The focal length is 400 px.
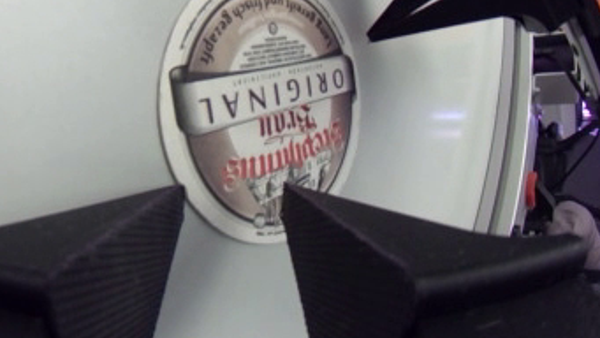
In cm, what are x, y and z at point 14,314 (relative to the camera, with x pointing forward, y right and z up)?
(3.5, -3.1, -1.9)

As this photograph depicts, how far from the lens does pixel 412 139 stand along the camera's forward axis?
9.24 inches

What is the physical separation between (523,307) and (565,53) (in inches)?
18.28

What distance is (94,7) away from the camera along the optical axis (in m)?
0.089

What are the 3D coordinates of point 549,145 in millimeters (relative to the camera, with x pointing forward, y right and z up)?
(1325, 967, 36)

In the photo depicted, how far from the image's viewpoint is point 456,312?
44mm

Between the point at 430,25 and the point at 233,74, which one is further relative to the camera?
the point at 430,25

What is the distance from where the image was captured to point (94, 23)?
0.296ft

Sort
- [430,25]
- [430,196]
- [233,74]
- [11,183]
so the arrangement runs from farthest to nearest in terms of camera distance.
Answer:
[430,196] → [430,25] → [233,74] → [11,183]

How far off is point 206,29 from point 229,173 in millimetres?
47

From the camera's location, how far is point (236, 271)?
0.457 feet

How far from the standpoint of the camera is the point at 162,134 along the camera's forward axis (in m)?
0.111

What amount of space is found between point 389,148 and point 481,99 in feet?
0.634

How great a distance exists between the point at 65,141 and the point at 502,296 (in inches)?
3.89

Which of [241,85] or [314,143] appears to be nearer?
[241,85]

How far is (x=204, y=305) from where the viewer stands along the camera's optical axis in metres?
0.131

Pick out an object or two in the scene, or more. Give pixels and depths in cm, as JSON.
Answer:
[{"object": "coaster", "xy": [256, 90], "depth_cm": 13.5}]

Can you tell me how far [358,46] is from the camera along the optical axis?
0.182 m
